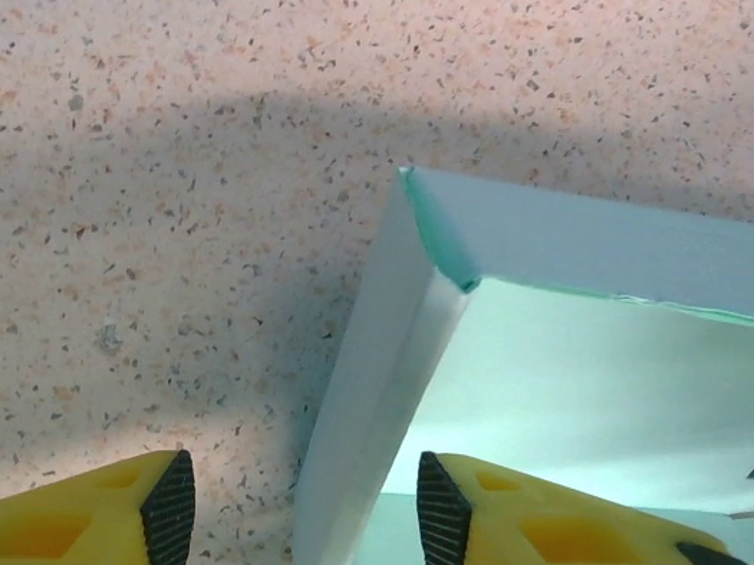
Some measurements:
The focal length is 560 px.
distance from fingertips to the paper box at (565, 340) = 8.5 cm
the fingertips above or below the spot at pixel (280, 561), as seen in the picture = above
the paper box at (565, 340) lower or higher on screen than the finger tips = higher
